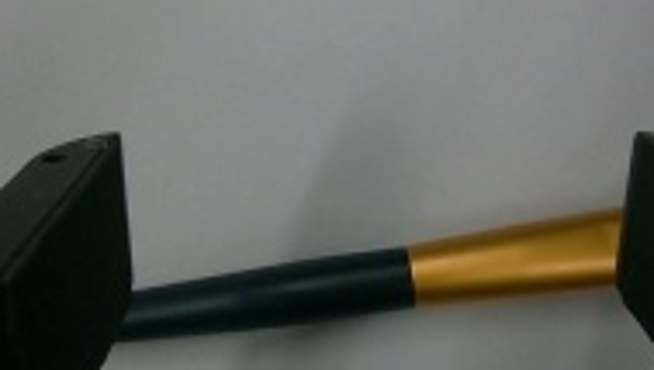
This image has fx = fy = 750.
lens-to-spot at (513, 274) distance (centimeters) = 15
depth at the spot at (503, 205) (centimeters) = 16
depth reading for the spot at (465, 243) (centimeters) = 15
